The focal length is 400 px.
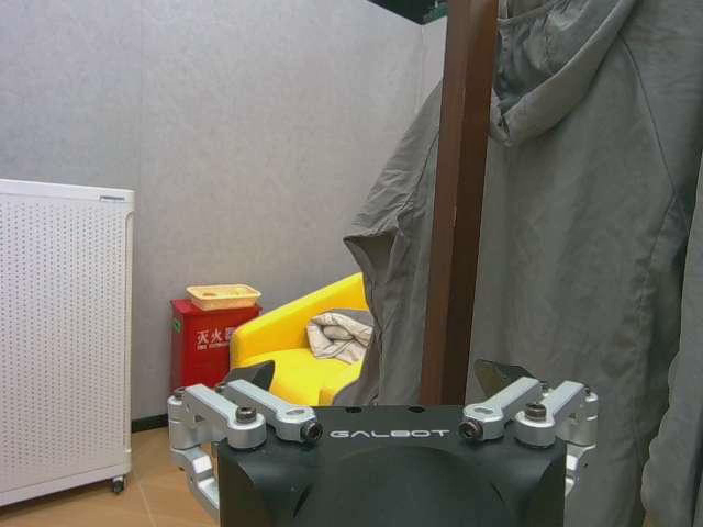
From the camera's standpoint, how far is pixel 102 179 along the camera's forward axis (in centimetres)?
153.6

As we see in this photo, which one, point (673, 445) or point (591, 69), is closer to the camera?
point (673, 445)

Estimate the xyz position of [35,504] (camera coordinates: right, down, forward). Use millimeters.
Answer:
(-1058, 838, 1352)

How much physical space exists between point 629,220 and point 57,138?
5.718ft

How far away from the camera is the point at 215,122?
1733 millimetres

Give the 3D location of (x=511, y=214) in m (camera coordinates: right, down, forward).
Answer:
(0.219, -0.060, 0.519)

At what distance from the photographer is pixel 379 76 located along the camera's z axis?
2158mm

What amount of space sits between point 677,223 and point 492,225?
196 mm

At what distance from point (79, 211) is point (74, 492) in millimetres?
1020

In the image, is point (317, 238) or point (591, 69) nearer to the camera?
point (591, 69)

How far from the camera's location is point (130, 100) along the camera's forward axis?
1.543m

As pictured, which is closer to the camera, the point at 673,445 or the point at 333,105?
the point at 673,445

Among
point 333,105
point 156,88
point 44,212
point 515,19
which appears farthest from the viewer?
point 333,105

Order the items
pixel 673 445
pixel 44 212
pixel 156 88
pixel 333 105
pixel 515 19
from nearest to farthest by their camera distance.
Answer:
1. pixel 673 445
2. pixel 515 19
3. pixel 44 212
4. pixel 156 88
5. pixel 333 105

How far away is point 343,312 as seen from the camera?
5.972 ft

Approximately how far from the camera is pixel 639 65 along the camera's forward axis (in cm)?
40.0

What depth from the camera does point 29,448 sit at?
4.219ft

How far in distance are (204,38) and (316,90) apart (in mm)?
557

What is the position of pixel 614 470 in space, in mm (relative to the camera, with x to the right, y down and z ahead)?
(280, 218, 408)

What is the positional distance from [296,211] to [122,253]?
0.872 meters

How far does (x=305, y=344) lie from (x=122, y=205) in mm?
939

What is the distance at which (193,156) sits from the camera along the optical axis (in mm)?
1709

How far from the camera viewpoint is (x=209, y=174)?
1.756 metres
